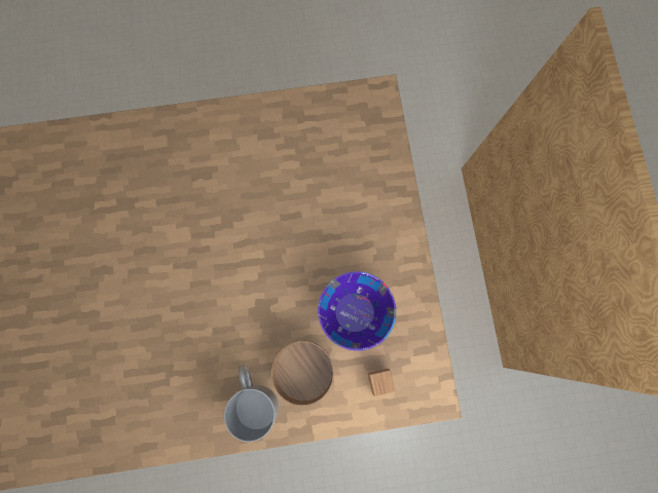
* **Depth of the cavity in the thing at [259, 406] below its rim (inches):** 3.2 inches
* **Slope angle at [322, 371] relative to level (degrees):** 0°
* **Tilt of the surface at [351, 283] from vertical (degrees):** 25°
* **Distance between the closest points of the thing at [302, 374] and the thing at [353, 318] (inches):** 0.9 inches
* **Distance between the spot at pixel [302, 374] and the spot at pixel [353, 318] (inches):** 5.4 inches
